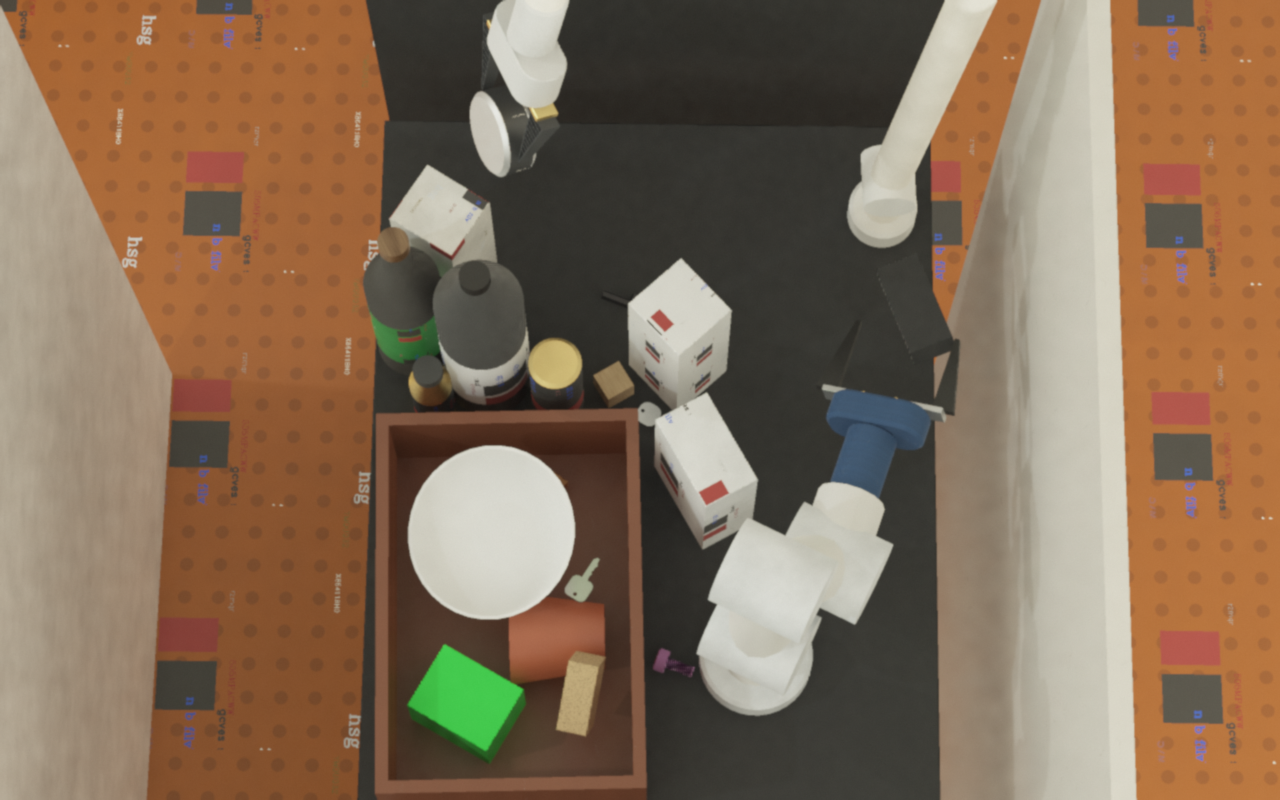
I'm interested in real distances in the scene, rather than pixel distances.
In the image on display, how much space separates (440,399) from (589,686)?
334 millimetres

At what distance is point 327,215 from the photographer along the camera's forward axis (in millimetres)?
4329

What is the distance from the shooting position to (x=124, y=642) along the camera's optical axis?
3902 millimetres

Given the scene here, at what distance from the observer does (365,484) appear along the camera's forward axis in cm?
421.6

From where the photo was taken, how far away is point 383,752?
3036 millimetres

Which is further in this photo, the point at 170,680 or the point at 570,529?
the point at 170,680

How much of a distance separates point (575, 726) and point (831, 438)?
422 millimetres

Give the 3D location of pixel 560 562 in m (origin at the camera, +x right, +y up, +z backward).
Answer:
(-0.078, -0.159, -3.100)

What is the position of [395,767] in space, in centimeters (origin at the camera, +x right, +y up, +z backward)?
(-24.2, -36.4, -313.3)

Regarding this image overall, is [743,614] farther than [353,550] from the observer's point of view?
No

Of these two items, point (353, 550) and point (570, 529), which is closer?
point (570, 529)

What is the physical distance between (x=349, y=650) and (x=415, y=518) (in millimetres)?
1061

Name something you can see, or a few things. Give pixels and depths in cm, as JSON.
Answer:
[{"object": "box", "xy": [581, 693], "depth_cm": 306.5}]

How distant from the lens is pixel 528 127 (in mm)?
2990

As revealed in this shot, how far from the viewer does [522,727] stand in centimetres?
316.2

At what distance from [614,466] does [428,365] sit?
0.770 feet

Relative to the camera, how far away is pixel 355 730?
411.8 cm

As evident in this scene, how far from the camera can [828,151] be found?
334.7 centimetres
